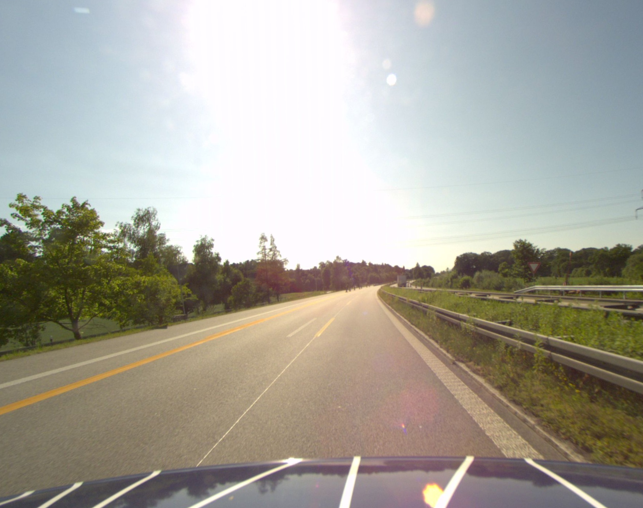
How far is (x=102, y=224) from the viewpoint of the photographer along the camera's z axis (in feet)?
54.7

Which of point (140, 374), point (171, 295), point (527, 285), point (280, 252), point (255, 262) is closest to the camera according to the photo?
point (140, 374)

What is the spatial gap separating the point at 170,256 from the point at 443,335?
2081 inches

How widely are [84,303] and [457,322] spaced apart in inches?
621

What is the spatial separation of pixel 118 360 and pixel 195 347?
1900 mm

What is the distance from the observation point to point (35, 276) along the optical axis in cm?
1414

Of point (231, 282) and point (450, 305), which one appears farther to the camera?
point (231, 282)

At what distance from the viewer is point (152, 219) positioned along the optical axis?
50.1 m

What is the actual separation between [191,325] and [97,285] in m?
4.50

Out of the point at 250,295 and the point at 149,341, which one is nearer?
the point at 149,341

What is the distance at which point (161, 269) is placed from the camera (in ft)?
74.9

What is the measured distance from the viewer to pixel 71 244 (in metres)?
15.6

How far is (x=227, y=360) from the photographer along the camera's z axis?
7877 millimetres

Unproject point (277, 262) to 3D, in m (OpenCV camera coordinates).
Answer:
(-5.60, 1.32, 45.40)

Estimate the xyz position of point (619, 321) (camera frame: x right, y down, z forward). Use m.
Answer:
(4.32, 0.97, 4.30)

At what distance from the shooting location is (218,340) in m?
11.0

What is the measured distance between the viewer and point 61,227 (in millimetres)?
15545

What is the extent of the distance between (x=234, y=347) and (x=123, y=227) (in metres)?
44.6

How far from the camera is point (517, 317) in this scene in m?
6.02

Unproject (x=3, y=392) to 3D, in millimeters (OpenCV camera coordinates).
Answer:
(-5380, 2401, 6114)

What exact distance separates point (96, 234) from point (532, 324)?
716 inches

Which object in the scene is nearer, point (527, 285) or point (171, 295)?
point (171, 295)

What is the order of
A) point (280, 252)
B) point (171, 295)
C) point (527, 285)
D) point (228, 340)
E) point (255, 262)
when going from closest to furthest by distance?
point (228, 340)
point (171, 295)
point (527, 285)
point (255, 262)
point (280, 252)
